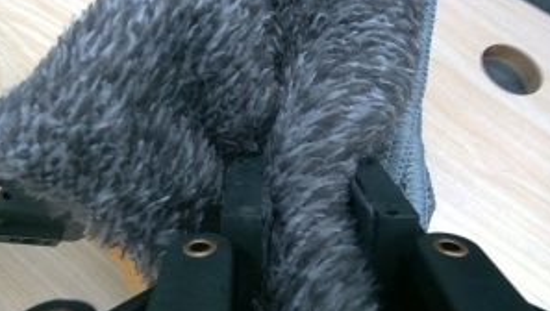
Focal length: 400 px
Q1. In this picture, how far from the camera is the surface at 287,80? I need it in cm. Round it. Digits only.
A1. 10

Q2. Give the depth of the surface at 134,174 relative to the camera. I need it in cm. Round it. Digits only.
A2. 9

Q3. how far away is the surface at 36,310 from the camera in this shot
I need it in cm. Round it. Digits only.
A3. 6

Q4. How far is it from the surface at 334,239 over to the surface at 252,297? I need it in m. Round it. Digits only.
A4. 0.02

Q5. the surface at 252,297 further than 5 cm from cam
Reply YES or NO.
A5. YES

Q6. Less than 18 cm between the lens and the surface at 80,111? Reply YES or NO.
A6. YES

